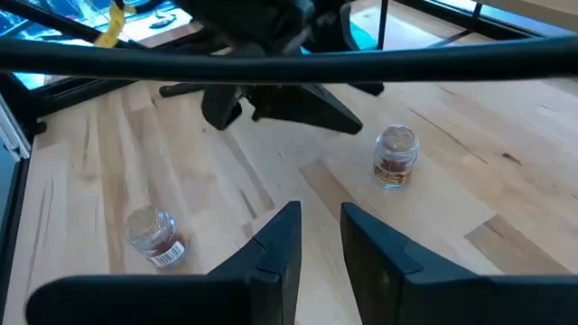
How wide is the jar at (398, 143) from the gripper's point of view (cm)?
Maybe 3.8 centimetres.
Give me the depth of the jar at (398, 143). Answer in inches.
It's roughly 10.9 inches from the lens.
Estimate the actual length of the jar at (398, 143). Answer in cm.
Around 6.7 centimetres long.
